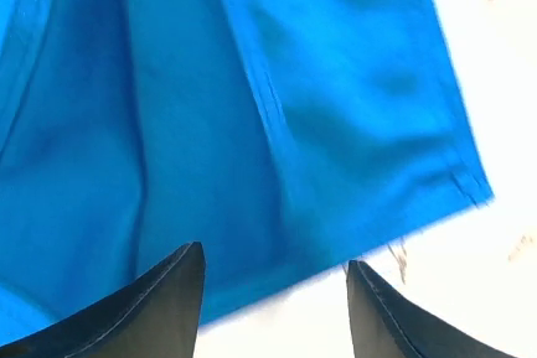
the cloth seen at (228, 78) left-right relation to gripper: left
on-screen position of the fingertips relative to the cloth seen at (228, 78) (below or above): below
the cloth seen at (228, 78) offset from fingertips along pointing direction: 2.3 in
